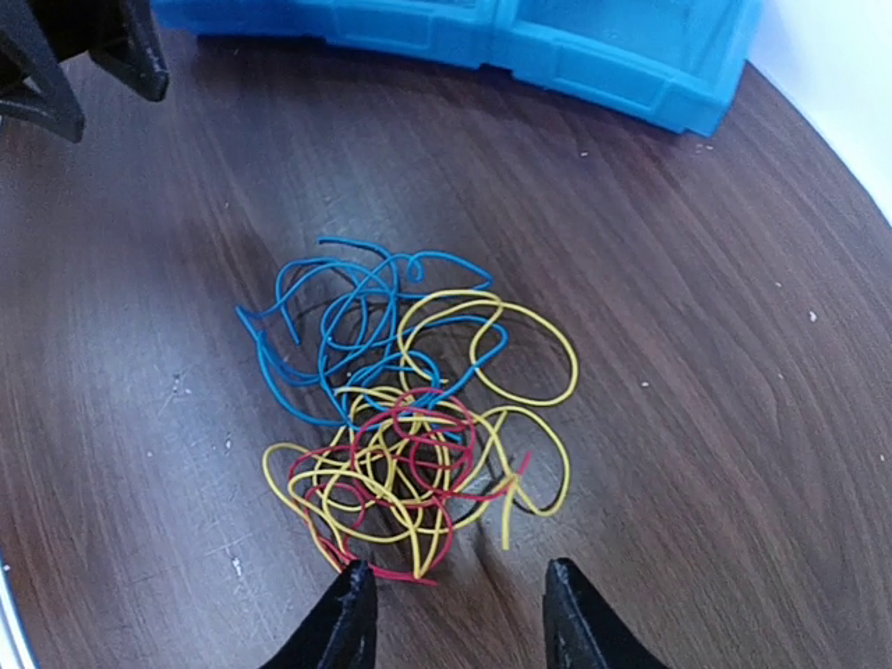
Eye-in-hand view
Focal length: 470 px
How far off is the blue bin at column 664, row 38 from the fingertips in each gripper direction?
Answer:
18.0 centimetres right, then 18.8 centimetres up, then 34.0 centimetres forward
